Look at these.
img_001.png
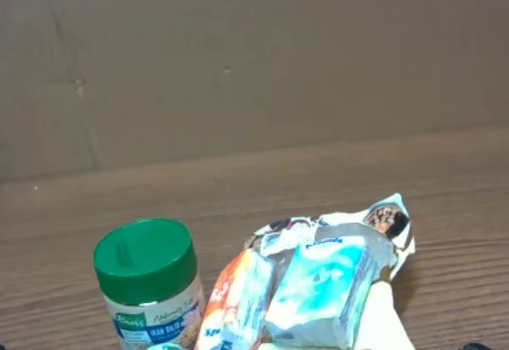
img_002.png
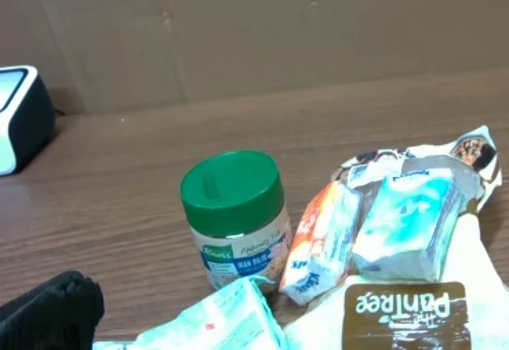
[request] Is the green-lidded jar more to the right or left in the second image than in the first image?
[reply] Right.
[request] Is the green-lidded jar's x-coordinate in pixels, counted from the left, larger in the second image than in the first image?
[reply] Yes.
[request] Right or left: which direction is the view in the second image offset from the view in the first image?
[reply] Left.
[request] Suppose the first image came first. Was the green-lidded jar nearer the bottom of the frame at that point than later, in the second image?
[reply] Yes.
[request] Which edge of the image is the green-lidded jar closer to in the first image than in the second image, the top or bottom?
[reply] Bottom.
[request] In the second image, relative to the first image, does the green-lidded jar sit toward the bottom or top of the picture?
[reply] Top.
